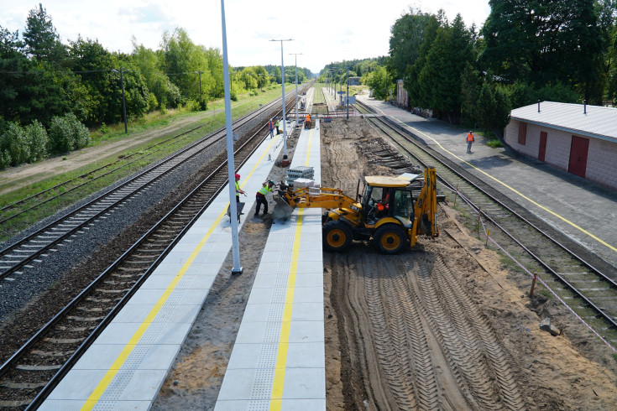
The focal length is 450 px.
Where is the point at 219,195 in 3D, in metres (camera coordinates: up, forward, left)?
(0.50, 21.27, 4.23)

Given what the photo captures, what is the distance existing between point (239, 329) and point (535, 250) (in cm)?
1054

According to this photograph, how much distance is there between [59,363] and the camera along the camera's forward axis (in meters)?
9.20

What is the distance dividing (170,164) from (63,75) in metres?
22.6

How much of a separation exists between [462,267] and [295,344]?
6858 millimetres

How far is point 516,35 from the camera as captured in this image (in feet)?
134

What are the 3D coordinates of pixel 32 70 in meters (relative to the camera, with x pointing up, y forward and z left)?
(11.23, 37.03, 22.87)

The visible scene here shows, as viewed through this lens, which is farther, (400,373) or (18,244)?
(18,244)

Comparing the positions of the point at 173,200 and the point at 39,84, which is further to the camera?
the point at 39,84

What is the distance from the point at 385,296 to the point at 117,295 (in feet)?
23.6

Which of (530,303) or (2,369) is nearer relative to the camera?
(2,369)

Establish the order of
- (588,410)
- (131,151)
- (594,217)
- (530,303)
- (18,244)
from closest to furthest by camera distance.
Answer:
(588,410) → (530,303) → (18,244) → (594,217) → (131,151)

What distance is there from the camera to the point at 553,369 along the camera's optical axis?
29.1ft

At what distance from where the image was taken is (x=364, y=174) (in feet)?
84.9

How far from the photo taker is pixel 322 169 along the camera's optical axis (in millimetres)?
27391

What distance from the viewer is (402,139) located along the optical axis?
1512 inches

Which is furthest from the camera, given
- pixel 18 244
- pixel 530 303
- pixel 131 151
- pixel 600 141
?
pixel 131 151

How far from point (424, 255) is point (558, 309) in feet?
14.5

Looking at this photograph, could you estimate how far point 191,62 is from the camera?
74.9 m

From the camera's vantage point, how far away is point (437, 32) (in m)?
45.9

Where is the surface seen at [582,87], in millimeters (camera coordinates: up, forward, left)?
(12560, 47625, -29143)

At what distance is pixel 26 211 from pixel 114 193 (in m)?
3.78

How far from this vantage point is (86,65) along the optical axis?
155ft
